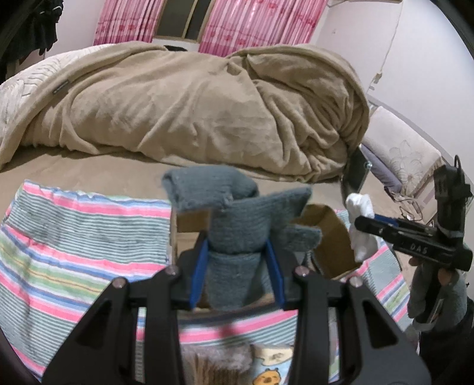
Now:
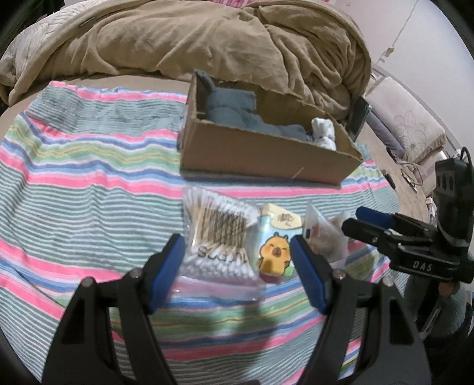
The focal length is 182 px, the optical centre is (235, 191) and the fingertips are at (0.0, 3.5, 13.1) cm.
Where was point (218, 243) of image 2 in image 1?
out of view
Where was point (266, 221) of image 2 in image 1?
[258, 362]
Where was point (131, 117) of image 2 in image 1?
[114, 237]
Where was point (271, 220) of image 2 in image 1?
[263, 361]
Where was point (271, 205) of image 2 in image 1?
[263, 349]
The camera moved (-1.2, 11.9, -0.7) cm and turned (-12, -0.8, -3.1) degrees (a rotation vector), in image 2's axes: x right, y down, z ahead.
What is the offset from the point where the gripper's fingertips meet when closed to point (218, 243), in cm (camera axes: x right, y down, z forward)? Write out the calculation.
Match in image 1: out of view, so can't triangulate
Estimated depth ≈ 12.8 cm
Right of the camera = (x - centre x) · depth / focal length = (218 - 235) · 12.8 / 182 = -1.2 cm
Down from the camera = (y - centre y) · depth / focal length = (243 - 191) · 12.8 / 182 = 3.7 cm
From the fingertips = (right, down, depth) - fingertips = (-1.2, 3.7, 12.8) - (0.0, 3.5, 13.1) = (-1.2, 0.2, -0.3) cm
If I closed now, would that point be between the fingertips? yes
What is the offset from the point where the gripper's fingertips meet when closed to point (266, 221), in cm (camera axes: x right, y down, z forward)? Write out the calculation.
Match in image 1: (258, 362)
Lens distortion: too large to triangulate
Estimated depth ≈ 16.0 cm
Right of the camera = (x - centre x) · depth / focal length = (266 - 235) · 16.0 / 182 = 2.7 cm
Down from the camera = (y - centre y) · depth / focal length = (221 - 191) · 16.0 / 182 = 2.6 cm
From the fingertips = (right, down, depth) - fingertips = (2.7, 2.6, 16.0) - (0.0, 3.5, 13.1) = (2.7, -0.9, 2.9) cm
If I closed now, would that point be between the fingertips? no
